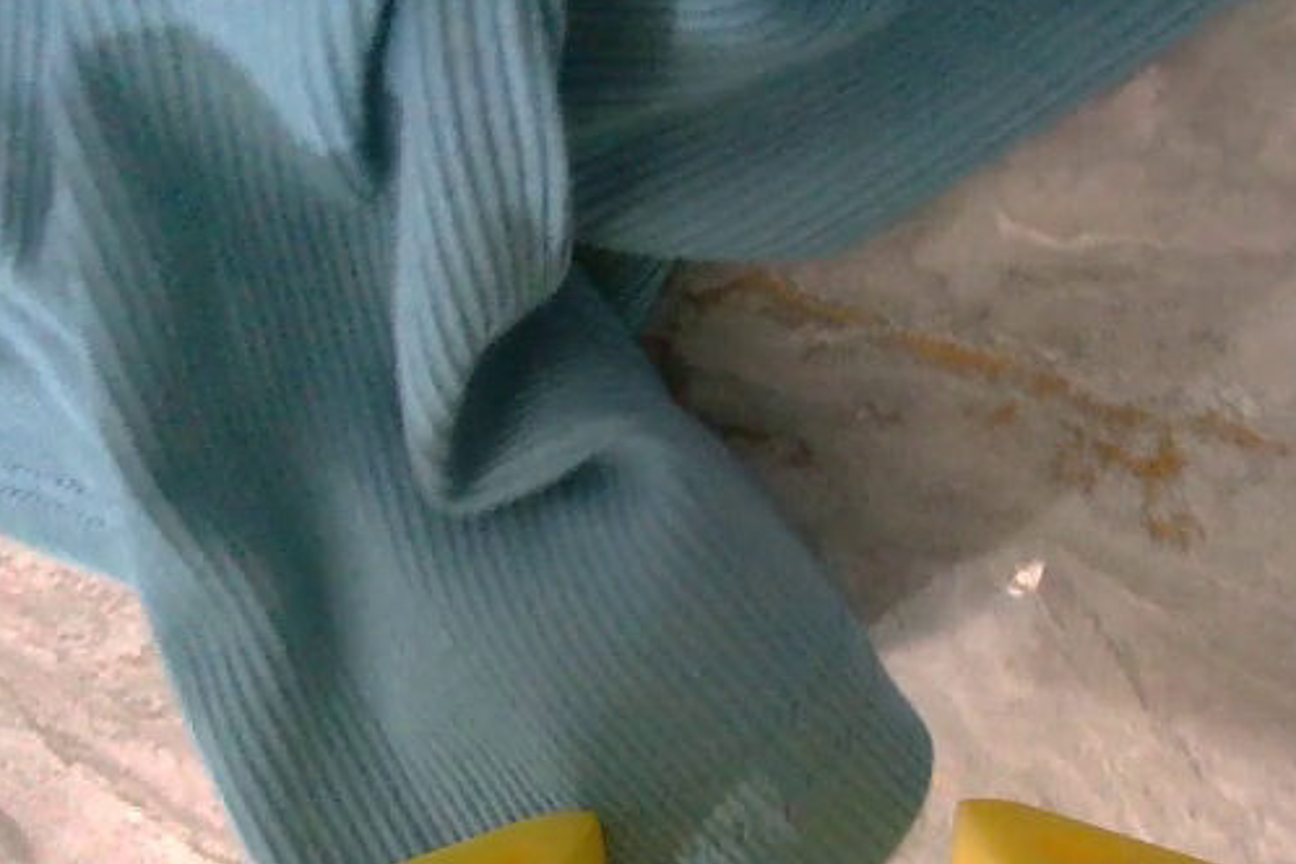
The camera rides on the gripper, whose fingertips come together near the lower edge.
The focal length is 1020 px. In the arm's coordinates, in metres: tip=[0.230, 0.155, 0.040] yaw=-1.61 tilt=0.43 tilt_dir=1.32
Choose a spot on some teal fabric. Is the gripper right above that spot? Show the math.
Teal fabric: pixel (310, 131)
Where the gripper would land: (780, 854)
Offset right in the picture ≈ -0.037 m
Offset up in the picture ≈ 0.064 m
Picture right, in the arm's axes = (cos(yaw), sin(yaw)) = (cos(-1.61), sin(-1.61)) = (-0.039, -0.999)
Picture up, in the arm's axes = (-sin(yaw), cos(yaw)) = (0.999, -0.039)
Move = offset right * picture right + offset up * picture up = -0.037 * (-0.039, -0.999) + 0.064 * (0.999, -0.039) = (0.065, 0.034) m
Target = tip + move = (0.230, 0.155) + (0.065, 0.034) = (0.295, 0.189) m
Distance to move = sqrt(0.065^2 + 0.034^2) = 0.073 m
Lined up (within 0.02 m)? 0.073 >= 0.02, so no
